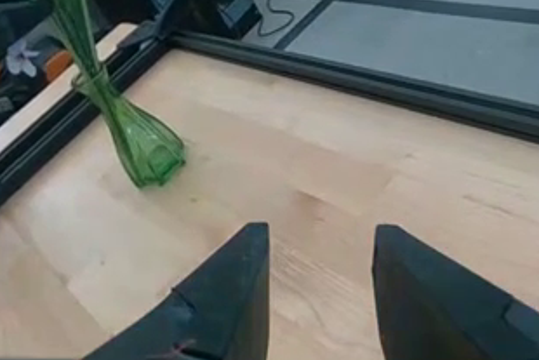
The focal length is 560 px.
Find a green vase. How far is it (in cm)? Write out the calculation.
Pixel: (148, 143)
Edges: (103, 73), (168, 180)
Span in the image = sqrt((168 - 103)^2 + (180 - 73)^2) = 125 px
Actual span ≈ 12.3 cm
Distance from the camera = focal length * actual span / span in the image = 560 * 12.3 / 125 = 55.1 cm
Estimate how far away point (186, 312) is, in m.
0.067
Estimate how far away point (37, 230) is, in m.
0.601
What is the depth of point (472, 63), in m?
1.806
